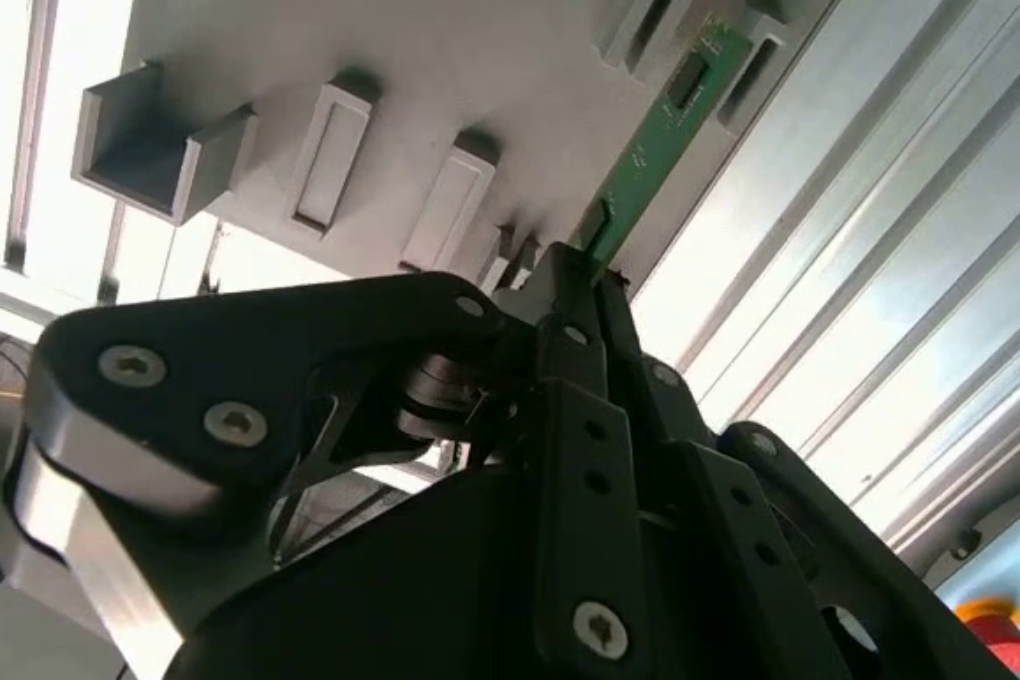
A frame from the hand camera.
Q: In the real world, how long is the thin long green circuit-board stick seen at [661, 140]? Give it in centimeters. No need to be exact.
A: Approximately 6 centimeters.
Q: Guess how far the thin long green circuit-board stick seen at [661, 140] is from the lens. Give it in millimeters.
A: Close to 161 millimeters.
